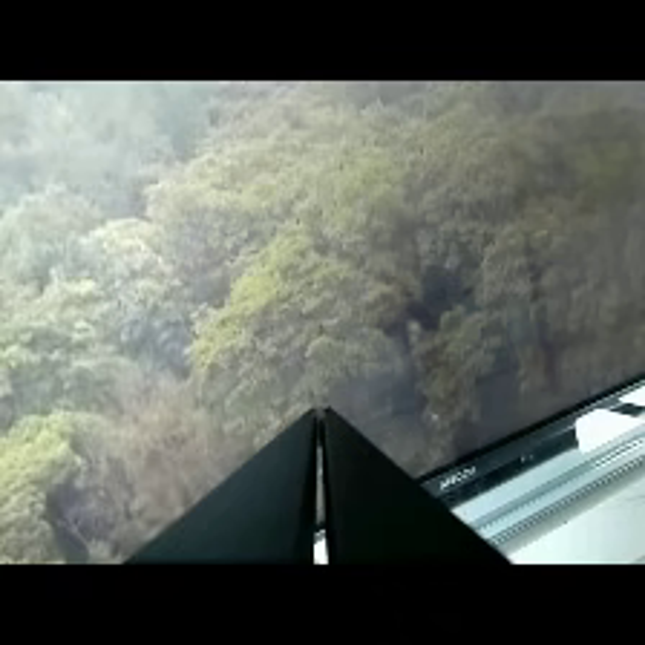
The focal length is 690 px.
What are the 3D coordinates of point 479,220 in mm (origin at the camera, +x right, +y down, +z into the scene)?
(109, -69, 421)

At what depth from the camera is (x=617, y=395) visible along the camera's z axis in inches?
19.33

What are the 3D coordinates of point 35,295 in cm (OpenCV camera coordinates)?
(-12.0, -1.7, 31.3)

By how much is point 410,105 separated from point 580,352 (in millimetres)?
207

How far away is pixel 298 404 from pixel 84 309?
4.91 inches

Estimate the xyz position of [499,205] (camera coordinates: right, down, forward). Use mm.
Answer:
(123, -79, 428)

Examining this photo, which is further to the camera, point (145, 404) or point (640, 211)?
point (640, 211)

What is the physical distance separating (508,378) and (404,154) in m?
0.160

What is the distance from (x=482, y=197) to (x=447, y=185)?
0.026 meters

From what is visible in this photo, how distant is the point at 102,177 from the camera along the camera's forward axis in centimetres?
32.2

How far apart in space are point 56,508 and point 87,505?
15 mm

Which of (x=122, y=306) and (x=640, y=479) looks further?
(x=640, y=479)

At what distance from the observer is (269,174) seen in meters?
0.359

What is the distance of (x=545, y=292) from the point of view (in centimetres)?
44.9

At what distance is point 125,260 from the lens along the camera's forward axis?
0.330 m

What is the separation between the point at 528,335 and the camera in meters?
0.450

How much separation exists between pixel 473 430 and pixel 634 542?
0.182 meters

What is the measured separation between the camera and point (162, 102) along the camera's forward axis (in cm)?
33.2

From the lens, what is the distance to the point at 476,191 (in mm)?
418

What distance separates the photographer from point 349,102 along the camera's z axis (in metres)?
0.376
